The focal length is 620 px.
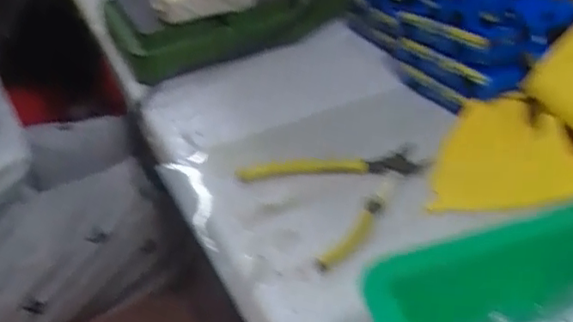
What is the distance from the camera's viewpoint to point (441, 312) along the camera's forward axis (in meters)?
0.304

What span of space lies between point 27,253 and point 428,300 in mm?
496

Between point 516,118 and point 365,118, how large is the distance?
0.146 metres

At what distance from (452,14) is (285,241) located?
258mm

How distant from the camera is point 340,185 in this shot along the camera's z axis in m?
0.486

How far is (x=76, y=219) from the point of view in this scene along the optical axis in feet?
2.250

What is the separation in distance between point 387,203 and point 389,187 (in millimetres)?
17

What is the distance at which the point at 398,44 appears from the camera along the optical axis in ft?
2.163

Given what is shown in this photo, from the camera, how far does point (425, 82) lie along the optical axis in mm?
595

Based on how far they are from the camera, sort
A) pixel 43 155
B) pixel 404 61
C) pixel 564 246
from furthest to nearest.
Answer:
pixel 43 155, pixel 404 61, pixel 564 246

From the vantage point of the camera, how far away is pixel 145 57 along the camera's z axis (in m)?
0.684

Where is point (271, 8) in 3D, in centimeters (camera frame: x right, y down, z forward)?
(-1.8, -17.9, 72.7)

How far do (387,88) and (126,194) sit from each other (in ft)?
1.032

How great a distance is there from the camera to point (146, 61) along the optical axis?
2.268 feet

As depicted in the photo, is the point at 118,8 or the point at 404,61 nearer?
the point at 404,61

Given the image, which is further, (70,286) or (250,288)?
(70,286)

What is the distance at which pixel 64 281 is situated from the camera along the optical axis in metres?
0.675

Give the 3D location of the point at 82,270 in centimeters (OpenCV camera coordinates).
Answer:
(-22.1, 11.9, 68.0)

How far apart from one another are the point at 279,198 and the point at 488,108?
0.204 meters

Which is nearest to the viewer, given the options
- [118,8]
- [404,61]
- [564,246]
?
[564,246]

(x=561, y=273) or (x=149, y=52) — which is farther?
(x=149, y=52)

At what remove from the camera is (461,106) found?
0.559 meters

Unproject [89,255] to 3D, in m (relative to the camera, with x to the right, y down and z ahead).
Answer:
(-0.214, 0.103, 0.685)
